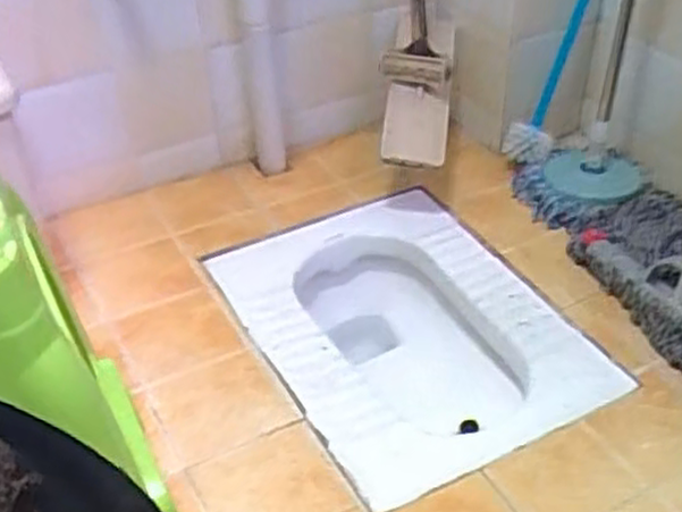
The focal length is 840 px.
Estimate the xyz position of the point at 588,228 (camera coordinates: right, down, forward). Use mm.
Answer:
(380, -41, 1276)

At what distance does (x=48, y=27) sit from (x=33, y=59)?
5.2 centimetres

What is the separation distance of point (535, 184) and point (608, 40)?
261 millimetres

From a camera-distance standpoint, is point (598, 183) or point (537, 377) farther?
point (598, 183)

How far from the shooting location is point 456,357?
1268mm

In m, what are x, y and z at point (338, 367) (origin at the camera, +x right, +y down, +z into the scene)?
(-0.001, 0.150, 1.126)

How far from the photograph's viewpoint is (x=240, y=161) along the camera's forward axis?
1.436m

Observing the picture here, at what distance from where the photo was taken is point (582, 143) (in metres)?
1.467

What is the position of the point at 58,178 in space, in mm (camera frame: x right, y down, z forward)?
(-419, -112, 1320)

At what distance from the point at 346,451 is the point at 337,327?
378mm

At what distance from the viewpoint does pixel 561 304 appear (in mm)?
1184

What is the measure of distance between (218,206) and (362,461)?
50.7 centimetres

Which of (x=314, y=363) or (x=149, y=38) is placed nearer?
(x=314, y=363)

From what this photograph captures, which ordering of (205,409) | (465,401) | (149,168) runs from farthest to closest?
(149,168) → (465,401) → (205,409)

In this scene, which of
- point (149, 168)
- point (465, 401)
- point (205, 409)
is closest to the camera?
point (205, 409)

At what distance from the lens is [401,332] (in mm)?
1350

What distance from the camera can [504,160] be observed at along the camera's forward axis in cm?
146.1

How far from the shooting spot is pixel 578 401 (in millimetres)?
1083

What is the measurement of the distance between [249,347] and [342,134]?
0.518m

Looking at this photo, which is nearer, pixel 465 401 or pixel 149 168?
pixel 465 401

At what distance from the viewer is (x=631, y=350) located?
1.115 meters

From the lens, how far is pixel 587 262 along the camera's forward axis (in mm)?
1232

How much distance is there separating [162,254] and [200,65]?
0.311 metres
